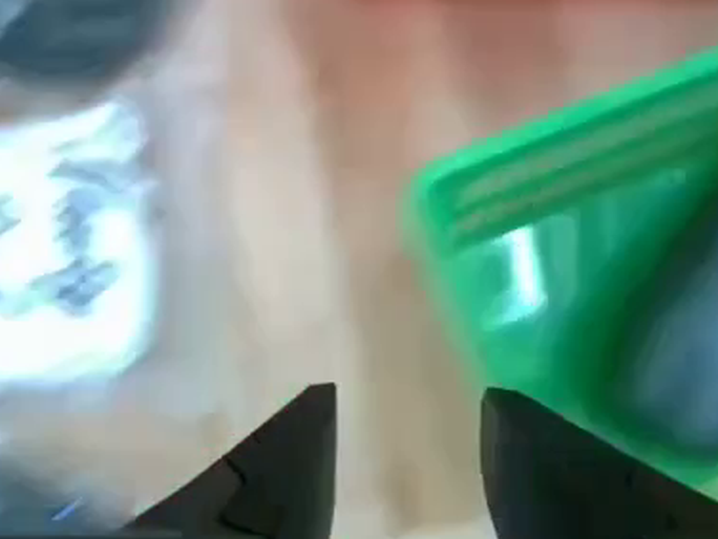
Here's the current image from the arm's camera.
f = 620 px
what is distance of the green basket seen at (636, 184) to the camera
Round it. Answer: 7 inches.
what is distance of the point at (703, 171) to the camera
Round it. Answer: 7 inches.
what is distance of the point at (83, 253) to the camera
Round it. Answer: 6 inches.
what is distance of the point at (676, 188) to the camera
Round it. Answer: 7 inches.
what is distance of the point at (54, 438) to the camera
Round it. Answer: 7 inches.
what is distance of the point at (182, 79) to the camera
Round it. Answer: 8 inches.
